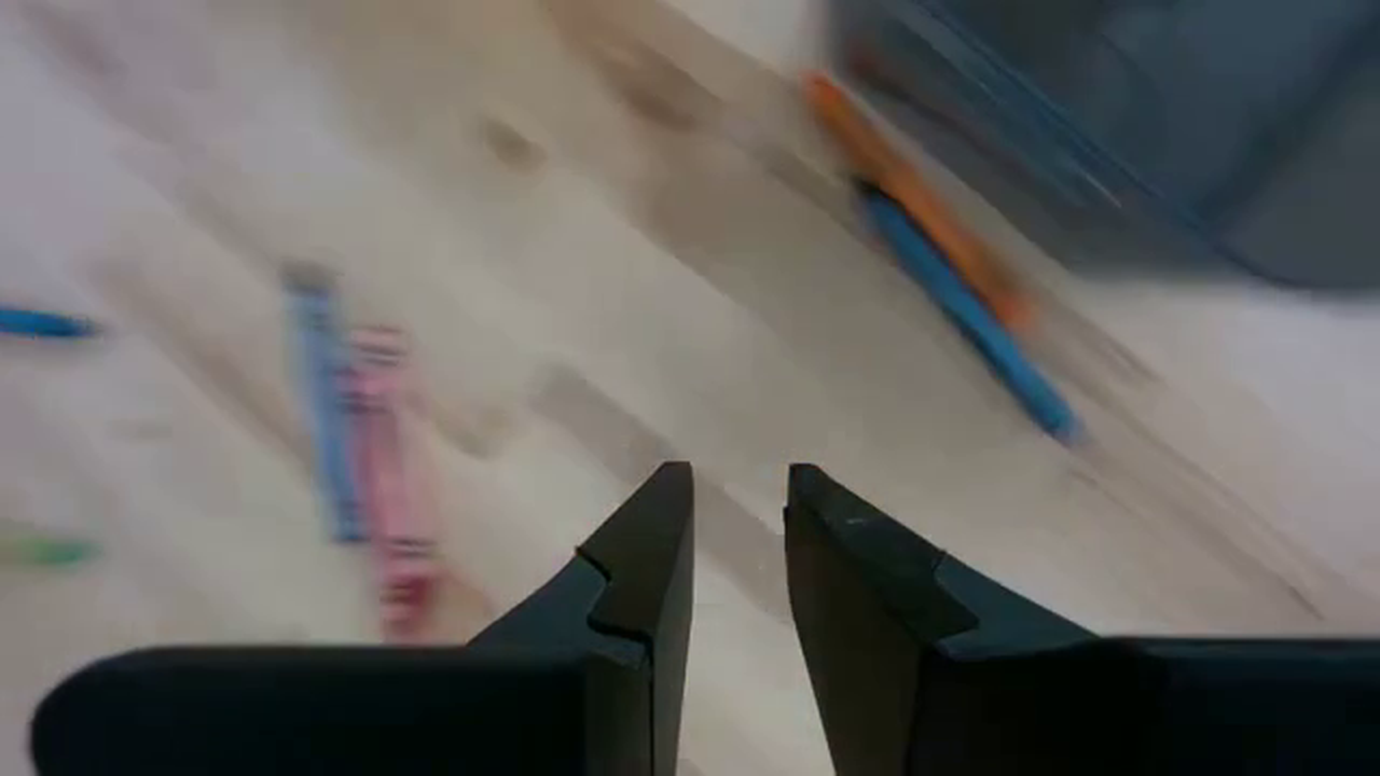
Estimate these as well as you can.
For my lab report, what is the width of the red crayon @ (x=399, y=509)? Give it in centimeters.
2.0
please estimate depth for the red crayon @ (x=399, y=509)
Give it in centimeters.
21.9
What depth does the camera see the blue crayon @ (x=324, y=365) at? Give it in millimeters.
226
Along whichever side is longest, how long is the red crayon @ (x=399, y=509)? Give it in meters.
0.097
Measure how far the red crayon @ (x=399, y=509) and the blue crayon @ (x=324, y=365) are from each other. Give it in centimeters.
5.3
